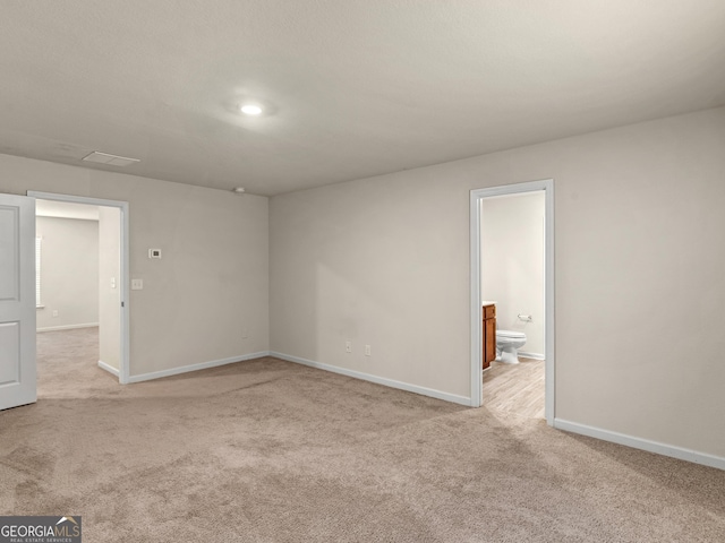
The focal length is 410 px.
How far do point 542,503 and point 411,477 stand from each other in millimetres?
749

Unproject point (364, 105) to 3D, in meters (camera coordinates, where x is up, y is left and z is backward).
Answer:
(1.07, -0.01, -2.69)

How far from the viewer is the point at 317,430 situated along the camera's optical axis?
132 inches

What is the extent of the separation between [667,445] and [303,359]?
402 cm

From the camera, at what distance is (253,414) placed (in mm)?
3729

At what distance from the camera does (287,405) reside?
3973mm

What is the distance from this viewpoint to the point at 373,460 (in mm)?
2824

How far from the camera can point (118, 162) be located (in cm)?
408

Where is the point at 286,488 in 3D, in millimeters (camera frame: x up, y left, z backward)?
(-1300, 458, -2486)

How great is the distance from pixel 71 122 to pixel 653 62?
366cm

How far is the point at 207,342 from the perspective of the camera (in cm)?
547

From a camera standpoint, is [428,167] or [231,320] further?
[231,320]

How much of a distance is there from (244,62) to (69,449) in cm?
293

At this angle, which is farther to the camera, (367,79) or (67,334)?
(67,334)

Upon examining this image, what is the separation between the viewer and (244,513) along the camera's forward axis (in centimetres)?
223

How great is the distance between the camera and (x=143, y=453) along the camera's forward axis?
295cm

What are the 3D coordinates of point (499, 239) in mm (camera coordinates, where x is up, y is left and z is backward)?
(498, -2106, -6398)

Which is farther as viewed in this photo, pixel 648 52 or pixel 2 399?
pixel 2 399

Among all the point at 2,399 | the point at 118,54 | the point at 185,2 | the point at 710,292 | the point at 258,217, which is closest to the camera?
the point at 185,2

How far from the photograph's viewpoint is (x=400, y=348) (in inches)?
178

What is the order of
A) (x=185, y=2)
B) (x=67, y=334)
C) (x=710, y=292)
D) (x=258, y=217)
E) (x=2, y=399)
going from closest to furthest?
(x=185, y=2) → (x=710, y=292) → (x=2, y=399) → (x=258, y=217) → (x=67, y=334)

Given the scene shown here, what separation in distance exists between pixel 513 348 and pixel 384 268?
232 cm

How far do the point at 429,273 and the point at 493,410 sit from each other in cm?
143
